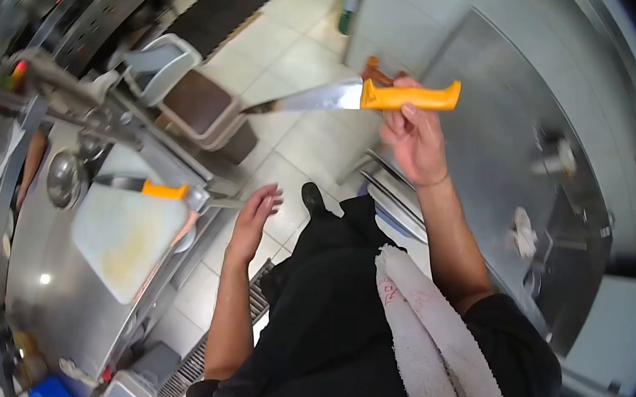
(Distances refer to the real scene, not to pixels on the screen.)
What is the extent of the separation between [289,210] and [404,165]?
3.704ft

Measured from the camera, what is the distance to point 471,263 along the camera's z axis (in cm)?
35.4

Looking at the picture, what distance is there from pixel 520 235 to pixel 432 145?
71.9 centimetres

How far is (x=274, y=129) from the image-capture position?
144.1 centimetres

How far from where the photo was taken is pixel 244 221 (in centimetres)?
46.6

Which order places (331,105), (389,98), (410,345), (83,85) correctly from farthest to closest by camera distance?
(83,85) > (331,105) > (389,98) > (410,345)

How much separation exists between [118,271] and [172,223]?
27.1 centimetres

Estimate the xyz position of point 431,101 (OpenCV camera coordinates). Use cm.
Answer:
(14.9, -12.5, 29.0)

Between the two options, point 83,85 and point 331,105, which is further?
point 83,85

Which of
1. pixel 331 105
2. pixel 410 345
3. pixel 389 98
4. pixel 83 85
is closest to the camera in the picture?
pixel 410 345

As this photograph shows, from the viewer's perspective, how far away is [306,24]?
1397 millimetres

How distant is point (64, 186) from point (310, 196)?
1.190 m

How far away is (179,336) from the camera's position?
1.395 m

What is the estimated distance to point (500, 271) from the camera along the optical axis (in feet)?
2.559

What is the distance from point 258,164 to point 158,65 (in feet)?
2.660

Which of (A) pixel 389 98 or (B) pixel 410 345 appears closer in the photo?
(B) pixel 410 345

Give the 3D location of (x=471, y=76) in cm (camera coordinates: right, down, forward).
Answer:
(66.6, -51.4, 85.1)

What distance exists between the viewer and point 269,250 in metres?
1.439

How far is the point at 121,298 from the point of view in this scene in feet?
1.798

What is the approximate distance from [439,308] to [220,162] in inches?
56.47

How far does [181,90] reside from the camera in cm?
84.9

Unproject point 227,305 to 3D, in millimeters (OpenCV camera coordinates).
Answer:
(-166, 201, 424)
